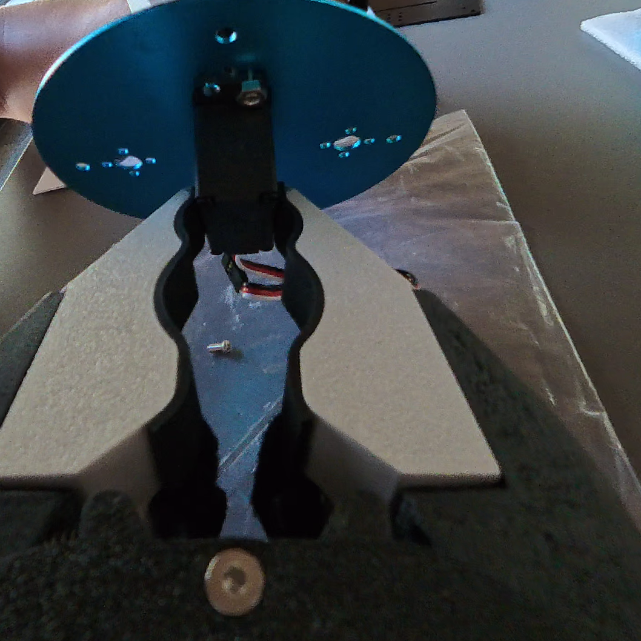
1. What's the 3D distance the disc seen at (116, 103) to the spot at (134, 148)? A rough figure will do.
2 centimetres
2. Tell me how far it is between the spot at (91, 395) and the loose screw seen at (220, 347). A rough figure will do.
I get 14 centimetres.
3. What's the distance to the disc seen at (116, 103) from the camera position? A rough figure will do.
Looks like 11 centimetres.
